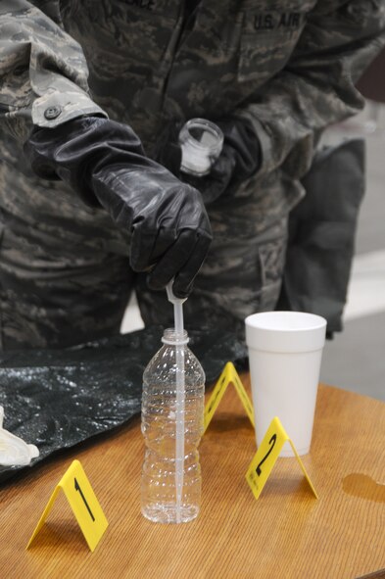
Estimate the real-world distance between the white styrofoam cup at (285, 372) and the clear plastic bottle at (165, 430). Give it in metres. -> 0.15 m
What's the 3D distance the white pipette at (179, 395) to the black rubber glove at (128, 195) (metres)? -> 0.22 m
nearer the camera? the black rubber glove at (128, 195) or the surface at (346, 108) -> the black rubber glove at (128, 195)
